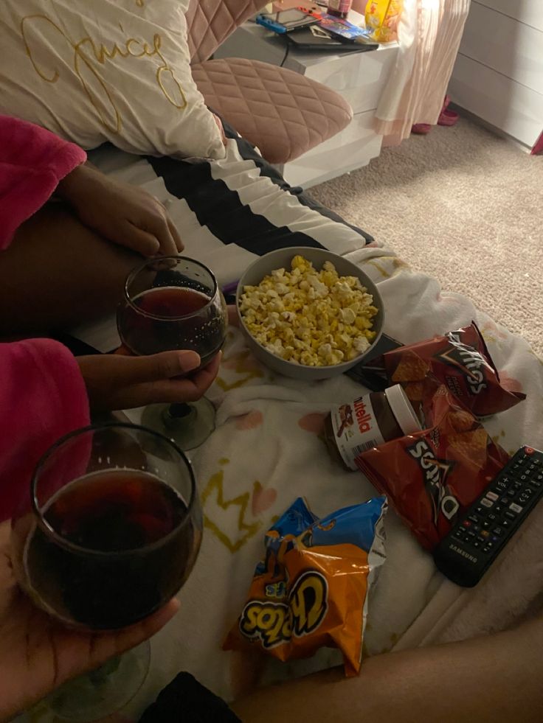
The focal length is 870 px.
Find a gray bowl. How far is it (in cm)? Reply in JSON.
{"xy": [316, 262], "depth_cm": 97.1}
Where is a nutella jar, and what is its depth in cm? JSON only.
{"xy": [369, 424], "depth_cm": 81.4}
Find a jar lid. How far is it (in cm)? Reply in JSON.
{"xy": [403, 410], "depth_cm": 81.6}
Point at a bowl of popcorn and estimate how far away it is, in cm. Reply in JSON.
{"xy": [308, 312], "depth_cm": 91.3}
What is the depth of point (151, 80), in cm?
105.0
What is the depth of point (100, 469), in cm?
62.0
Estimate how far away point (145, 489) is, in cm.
61.8
